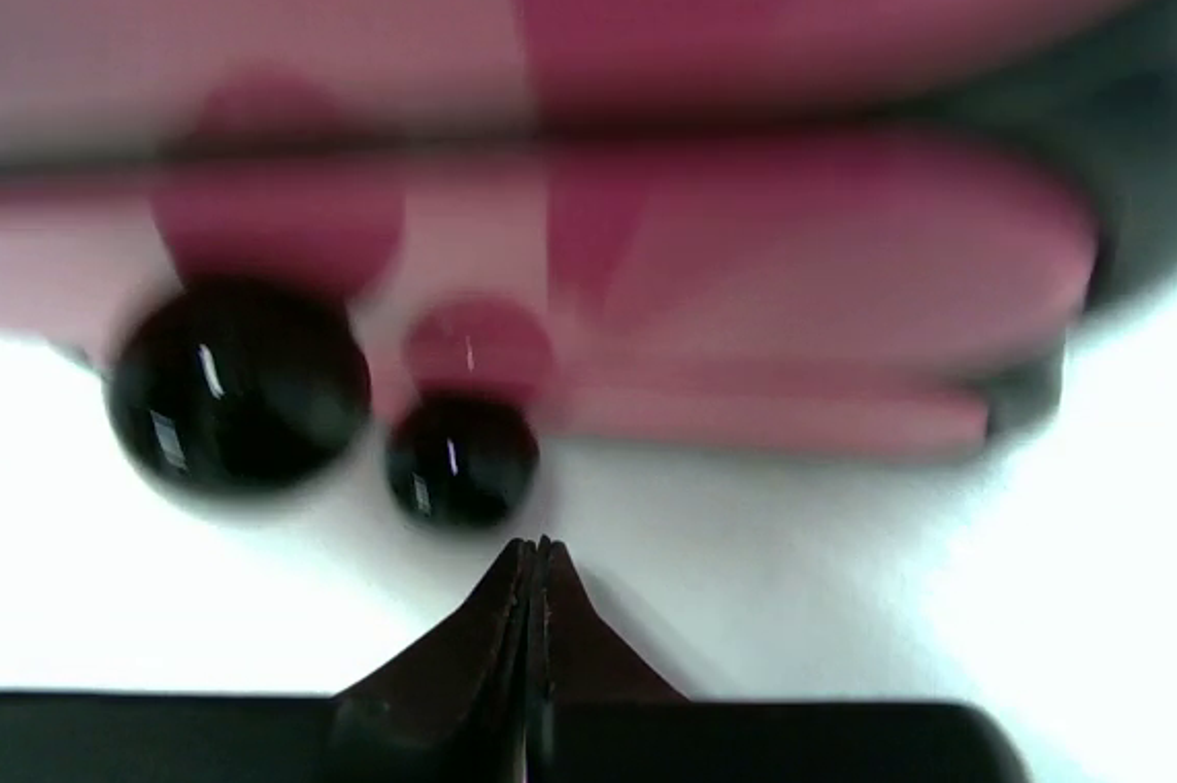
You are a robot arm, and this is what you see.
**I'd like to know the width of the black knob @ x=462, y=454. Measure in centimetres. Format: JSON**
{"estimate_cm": 2.6}

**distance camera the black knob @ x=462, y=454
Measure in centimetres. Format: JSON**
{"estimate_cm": 13.9}

